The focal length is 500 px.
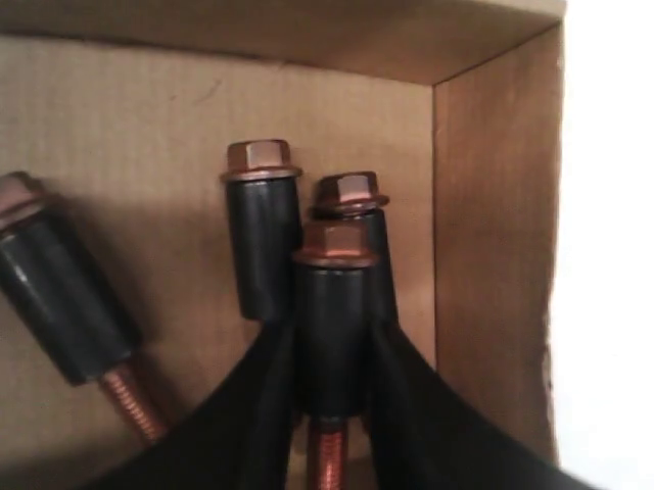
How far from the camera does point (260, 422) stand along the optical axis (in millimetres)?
75

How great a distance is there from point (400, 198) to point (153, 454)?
0.361 feet

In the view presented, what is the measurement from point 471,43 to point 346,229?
0.203ft

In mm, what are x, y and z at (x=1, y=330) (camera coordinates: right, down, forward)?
(-75, 25, 118)

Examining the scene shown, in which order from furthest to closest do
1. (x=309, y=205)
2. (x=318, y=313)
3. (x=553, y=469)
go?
(x=309, y=205) > (x=318, y=313) > (x=553, y=469)

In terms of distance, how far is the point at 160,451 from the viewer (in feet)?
0.218

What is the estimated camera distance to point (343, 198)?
12.9 cm

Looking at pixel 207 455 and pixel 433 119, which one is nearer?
pixel 207 455

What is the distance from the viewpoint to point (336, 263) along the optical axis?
105mm

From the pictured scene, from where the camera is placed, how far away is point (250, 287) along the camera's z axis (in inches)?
4.74

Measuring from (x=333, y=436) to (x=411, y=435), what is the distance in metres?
0.039

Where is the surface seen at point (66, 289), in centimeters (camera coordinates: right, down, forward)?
(-5.3, 1.4, 10.4)

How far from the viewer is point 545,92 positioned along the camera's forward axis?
124 mm

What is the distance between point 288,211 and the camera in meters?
0.122

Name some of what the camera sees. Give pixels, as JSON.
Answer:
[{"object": "cardboard box", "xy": [491, 205]}]

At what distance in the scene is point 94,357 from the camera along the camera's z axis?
105mm
